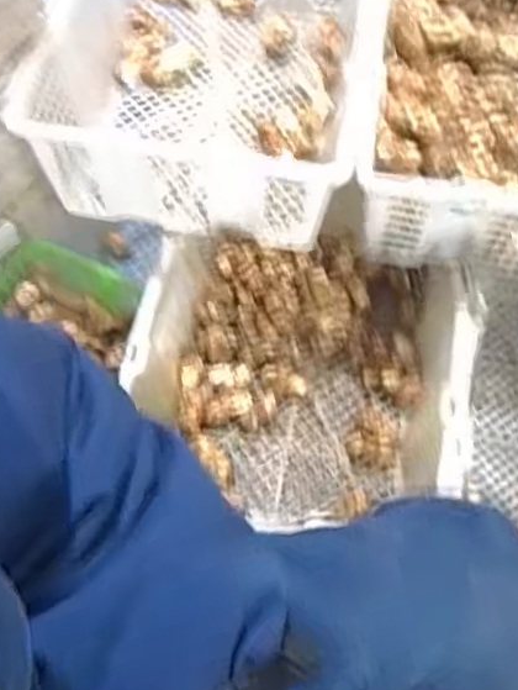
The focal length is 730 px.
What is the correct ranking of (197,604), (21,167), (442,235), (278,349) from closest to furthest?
1. (197,604)
2. (442,235)
3. (21,167)
4. (278,349)

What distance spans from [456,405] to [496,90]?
38.0cm

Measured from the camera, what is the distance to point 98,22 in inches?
35.47

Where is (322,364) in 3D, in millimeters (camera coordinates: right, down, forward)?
(84, 24, 946)

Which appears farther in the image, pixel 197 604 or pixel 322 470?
pixel 322 470

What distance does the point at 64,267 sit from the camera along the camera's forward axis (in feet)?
2.979

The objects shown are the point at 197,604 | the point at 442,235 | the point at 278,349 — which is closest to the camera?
the point at 197,604

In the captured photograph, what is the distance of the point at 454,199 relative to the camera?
71.1cm

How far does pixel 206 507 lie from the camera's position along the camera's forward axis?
1.237 ft

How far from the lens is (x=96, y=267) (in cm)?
91.2

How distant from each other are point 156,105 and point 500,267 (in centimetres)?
48.6

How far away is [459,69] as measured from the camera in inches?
33.07

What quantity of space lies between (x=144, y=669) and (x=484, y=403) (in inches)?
27.22

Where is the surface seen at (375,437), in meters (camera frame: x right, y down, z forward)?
(0.142, 0.111, 0.884)

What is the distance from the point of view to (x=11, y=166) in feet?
2.742

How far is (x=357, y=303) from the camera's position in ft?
3.226

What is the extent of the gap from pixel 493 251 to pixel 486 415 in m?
0.241

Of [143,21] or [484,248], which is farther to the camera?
[143,21]

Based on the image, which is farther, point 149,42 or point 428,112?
point 149,42

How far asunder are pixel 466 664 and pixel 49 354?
27.4cm

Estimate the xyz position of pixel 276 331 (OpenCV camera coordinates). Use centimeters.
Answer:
(2.4, -1.9, 95.8)

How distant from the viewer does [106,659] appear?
1.095 feet

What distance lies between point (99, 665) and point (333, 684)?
111mm
